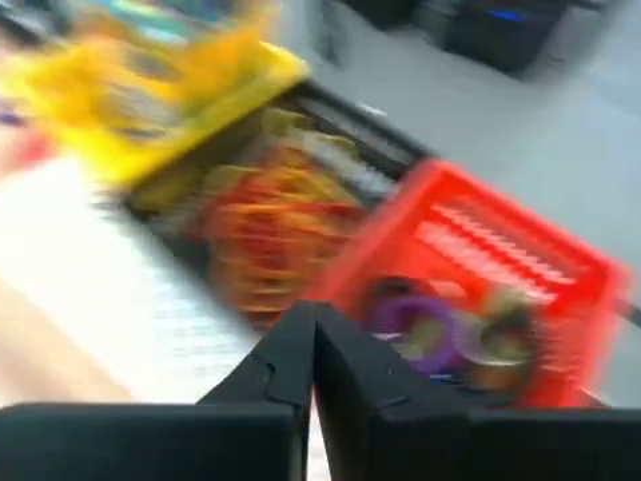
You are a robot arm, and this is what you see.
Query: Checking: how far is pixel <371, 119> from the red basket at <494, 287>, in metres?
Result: Roughly 0.125 metres in a straight line.
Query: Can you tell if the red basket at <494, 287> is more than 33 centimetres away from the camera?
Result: No.
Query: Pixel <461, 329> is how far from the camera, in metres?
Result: The camera is 0.243 metres from pixel <461, 329>.
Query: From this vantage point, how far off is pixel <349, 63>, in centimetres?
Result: 199.6 centimetres or so.
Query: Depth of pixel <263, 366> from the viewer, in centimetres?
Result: Its depth is about 6.9 centimetres.
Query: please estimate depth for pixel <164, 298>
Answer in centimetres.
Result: Somewhere near 37.8 centimetres.
